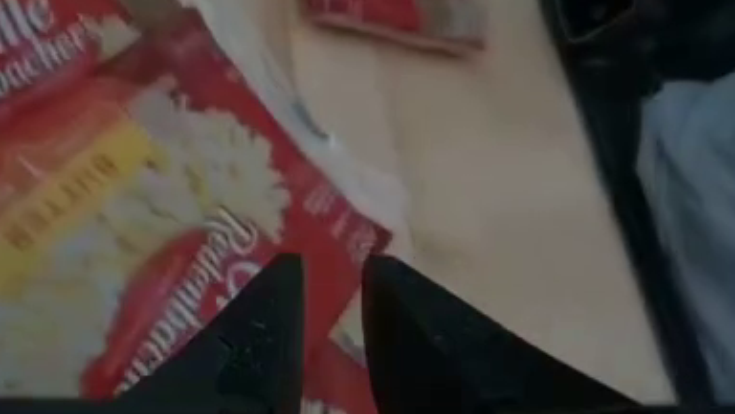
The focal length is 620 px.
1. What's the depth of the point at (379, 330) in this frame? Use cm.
Roughly 9.1 cm
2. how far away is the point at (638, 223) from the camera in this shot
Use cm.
Roughly 36.5 cm
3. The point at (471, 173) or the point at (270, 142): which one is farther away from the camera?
The point at (471, 173)
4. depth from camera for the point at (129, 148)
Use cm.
Roughly 16.0 cm
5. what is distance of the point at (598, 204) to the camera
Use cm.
Roughly 36.0 cm
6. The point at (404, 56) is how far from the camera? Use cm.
Roughly 30.1 cm
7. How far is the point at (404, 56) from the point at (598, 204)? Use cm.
Roughly 14.1 cm
